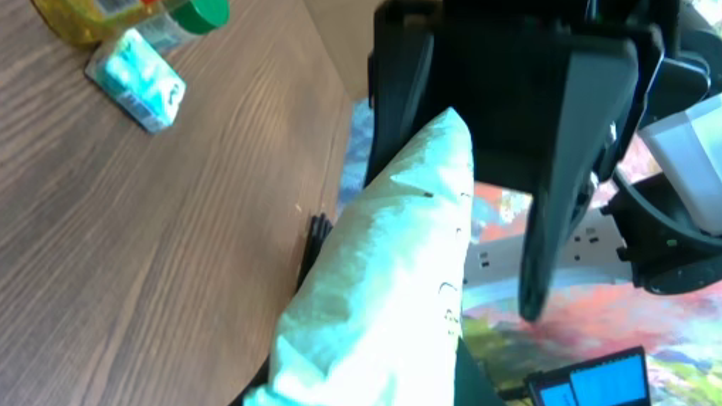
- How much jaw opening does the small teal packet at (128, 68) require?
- Somewhere near 50 millimeters.
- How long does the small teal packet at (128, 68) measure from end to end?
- About 78 millimeters, I think.
